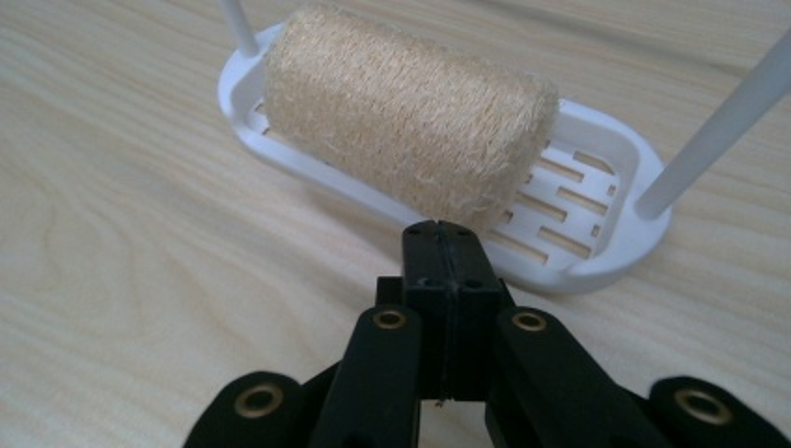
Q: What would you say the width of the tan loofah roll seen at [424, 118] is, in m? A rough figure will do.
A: Approximately 0.04 m.
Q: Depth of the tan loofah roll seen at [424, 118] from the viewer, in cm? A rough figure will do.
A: Approximately 10 cm.
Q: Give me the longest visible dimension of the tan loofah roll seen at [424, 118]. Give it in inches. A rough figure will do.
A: Approximately 3 in.
